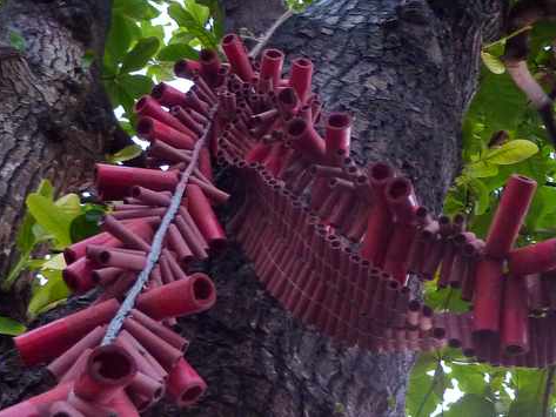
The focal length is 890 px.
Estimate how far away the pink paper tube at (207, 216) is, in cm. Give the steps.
Edges: (189, 183), (215, 241)
Physical size ~ 5.1 cm
Size in pixels = sqrt((215 - 189)**2 + (241 - 183)**2) = 64 px
Distance = focal length * physical size / size in pixels = 890 * 5.1 / 64 = 70.9 cm
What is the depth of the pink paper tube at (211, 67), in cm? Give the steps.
Edges: (208, 48), (214, 86)
Physical size ~ 4.1 cm
Size in pixels = sqrt((214 - 208)**2 + (86 - 48)**2) = 38 px
Distance = focal length * physical size / size in pixels = 890 * 4.1 / 38 = 96.0 cm
